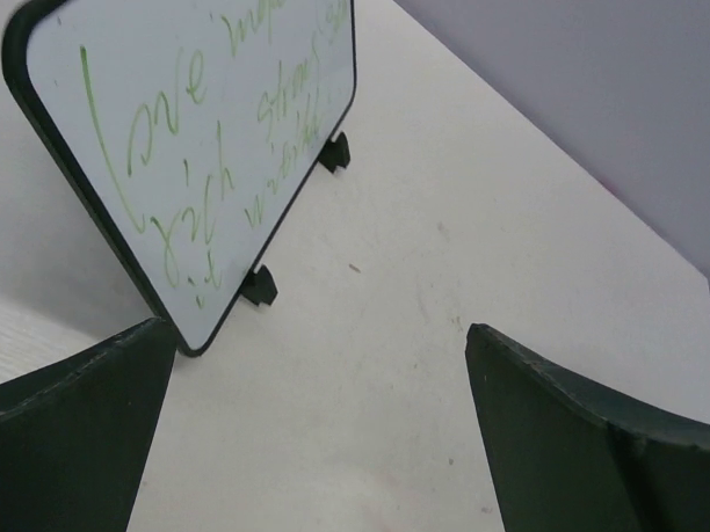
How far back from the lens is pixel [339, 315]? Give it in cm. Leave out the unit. 40.6
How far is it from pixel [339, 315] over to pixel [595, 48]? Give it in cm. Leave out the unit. 45.9
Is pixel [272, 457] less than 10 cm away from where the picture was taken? No.
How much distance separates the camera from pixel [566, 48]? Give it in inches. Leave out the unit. 23.9
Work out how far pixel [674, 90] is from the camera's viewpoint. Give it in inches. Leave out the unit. 24.5
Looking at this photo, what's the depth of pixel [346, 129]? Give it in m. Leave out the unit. 0.475
